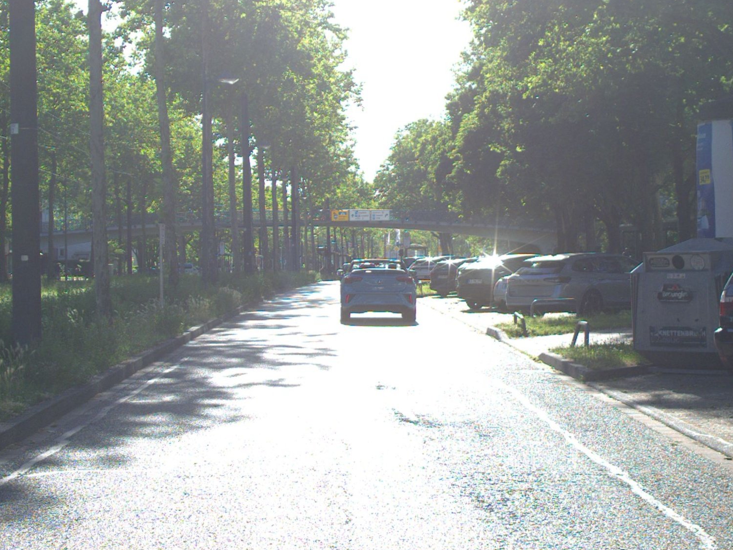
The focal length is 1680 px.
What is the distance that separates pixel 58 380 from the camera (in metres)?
16.8

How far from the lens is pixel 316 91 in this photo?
74897 mm

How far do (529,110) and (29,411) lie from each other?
164 ft

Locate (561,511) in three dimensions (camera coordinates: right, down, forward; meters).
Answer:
(1.20, 1.44, 10.36)

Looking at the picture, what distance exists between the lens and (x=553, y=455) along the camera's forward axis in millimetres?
13291

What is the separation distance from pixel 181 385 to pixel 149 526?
10.3 meters

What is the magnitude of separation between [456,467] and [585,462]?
1.05 metres

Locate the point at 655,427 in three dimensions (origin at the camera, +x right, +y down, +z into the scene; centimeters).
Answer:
(269, 141, 1570)

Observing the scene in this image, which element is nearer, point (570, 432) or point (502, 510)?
point (502, 510)

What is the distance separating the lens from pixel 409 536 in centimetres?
937

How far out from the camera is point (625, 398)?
18.4 m

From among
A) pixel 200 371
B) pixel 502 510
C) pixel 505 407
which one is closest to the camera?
pixel 502 510

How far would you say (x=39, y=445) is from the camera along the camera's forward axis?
1367 cm

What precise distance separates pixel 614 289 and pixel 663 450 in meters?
23.2

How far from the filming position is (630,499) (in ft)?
35.9

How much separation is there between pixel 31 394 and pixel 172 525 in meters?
6.42

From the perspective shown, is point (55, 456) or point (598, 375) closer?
point (55, 456)

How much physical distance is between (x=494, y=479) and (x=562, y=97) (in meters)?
43.9

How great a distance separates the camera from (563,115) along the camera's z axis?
57.5 meters

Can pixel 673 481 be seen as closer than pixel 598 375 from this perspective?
Yes

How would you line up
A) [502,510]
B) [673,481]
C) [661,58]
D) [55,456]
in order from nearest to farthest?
[502,510]
[673,481]
[55,456]
[661,58]

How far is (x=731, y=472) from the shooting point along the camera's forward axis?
1238cm

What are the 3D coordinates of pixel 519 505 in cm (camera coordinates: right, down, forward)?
(96, 144, 1062)
